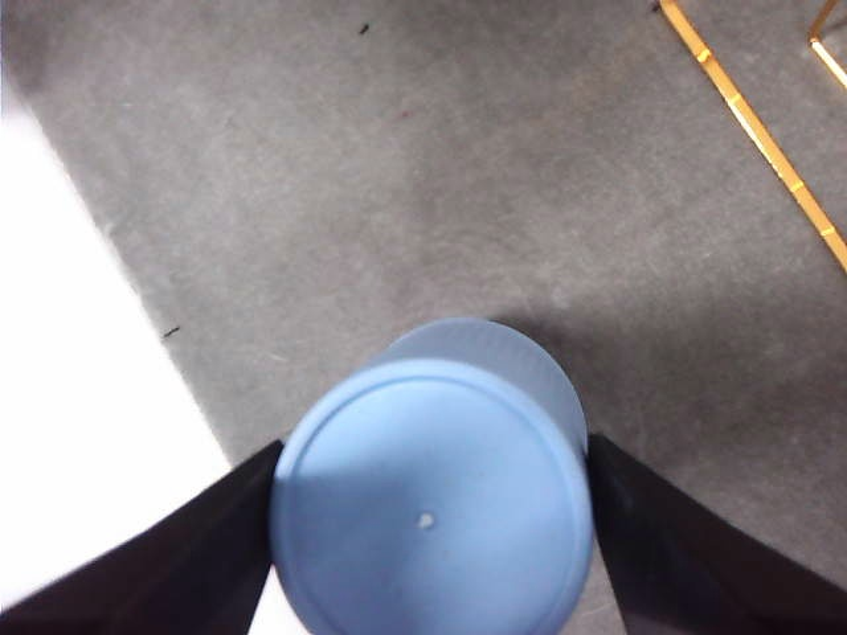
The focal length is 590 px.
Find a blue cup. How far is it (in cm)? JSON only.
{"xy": [430, 503], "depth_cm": 10.4}
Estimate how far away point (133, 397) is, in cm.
27.2
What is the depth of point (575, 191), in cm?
24.5
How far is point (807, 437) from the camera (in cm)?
22.8
